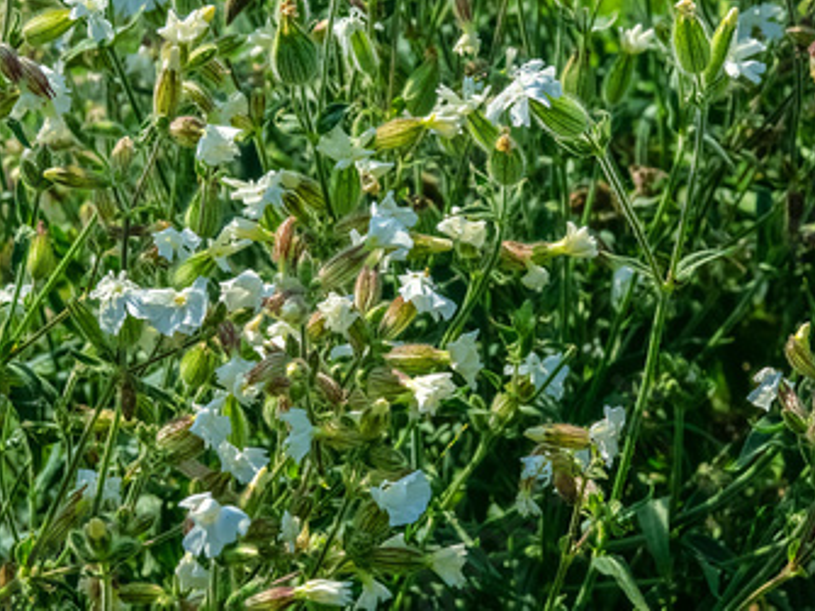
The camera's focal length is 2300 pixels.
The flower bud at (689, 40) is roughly 0.4 in across.
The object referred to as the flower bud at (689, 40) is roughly 0.8 in long.
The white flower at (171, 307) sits 22.2 in from the camera.
